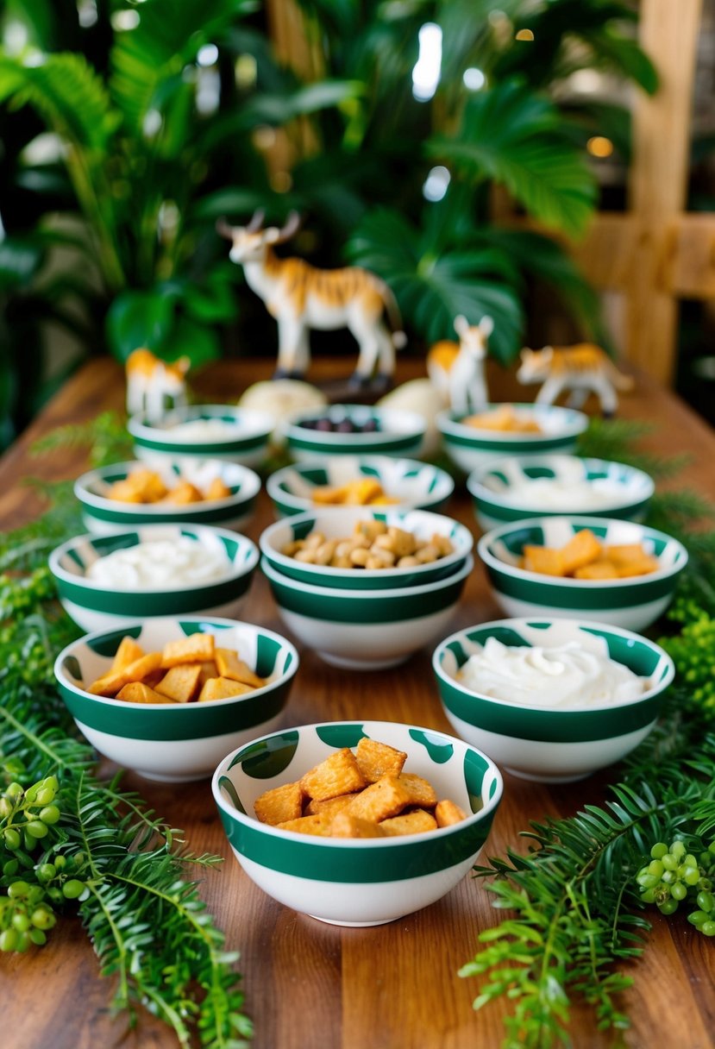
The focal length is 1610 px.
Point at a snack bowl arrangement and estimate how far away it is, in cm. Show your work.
Location: (365, 859)
Edges: (222, 821), (491, 824)
Size in pixels = √((491 − 222)² + (824 − 821)²) = 269 px
Real size ≈ 11.7 cm
Depth = focal length × real size ÷ size in pixels = 1610 × 11.7 ÷ 269 = 70.0 cm
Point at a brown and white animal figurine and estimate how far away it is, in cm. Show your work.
Location: (315, 300)
Edges: (216, 224), (392, 361)
Size in pixels = √((392 − 216)² + (361 − 224)²) = 223 px
Real size ≈ 19.7 cm
Depth = focal length × real size ÷ size in pixels = 1610 × 19.7 ÷ 223 = 142.2 cm
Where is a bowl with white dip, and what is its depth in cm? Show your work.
Location: (551, 694)
Edges: (438, 687), (661, 700)
Size in pixels = √((661 − 438)² + (700 − 687)²) = 223 px
Real size ≈ 11.2 cm
Depth = focal length × real size ÷ size in pixels = 1610 × 11.2 ÷ 223 = 80.9 cm
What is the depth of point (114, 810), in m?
0.777
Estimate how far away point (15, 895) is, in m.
0.716
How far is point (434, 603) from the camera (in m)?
0.924
